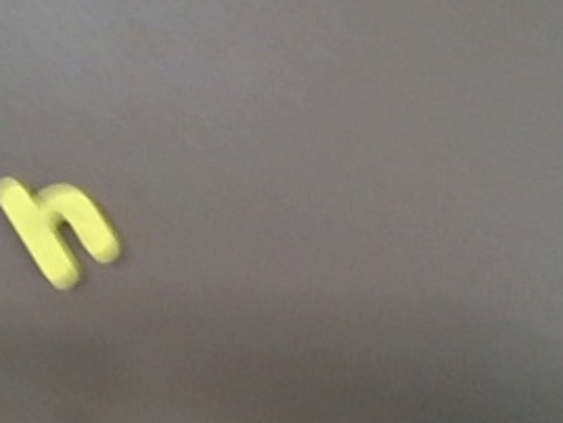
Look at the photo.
Relative to the camera, pixel (x=13, y=143) sits at a depth of 23.4 centimeters.
In this image, the depth of pixel (x=352, y=329) is roughly 24.2 centimeters.
The straight-line distance between pixel (x=352, y=329) and pixel (x=377, y=283) is 1.5 centimeters.
The photo places pixel (x=256, y=235) at a depth of 23.9 centimeters.
Pixel (x=1, y=65) sits 23.3 centimeters from the camera.
The camera sees pixel (x=432, y=118) at a depth of 23.9 centimeters.
The distance from the camera to pixel (x=298, y=103) comes out to 23.7 centimeters.
The distance of pixel (x=298, y=103) from pixel (x=1, y=65) is about 8.9 centimeters.
